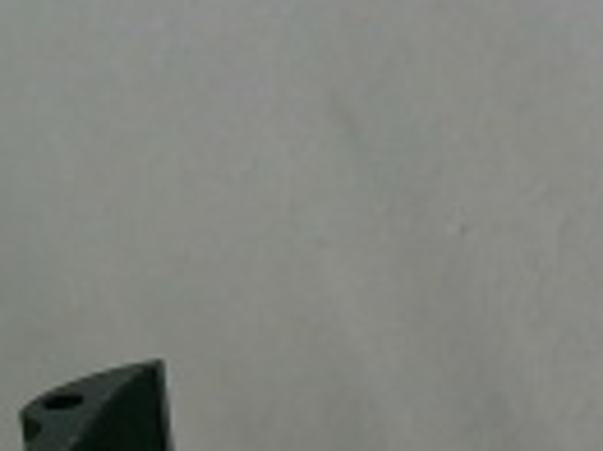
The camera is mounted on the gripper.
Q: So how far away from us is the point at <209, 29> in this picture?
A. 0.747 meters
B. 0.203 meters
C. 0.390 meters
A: B
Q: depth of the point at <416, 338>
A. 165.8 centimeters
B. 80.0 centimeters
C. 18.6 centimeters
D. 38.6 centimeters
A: C
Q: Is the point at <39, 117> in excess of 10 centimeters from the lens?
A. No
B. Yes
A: B
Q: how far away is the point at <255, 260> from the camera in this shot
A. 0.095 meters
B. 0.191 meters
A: B
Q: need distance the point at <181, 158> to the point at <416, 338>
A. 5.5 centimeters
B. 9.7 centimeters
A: A
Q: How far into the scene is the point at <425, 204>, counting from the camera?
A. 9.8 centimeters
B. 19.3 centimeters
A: B
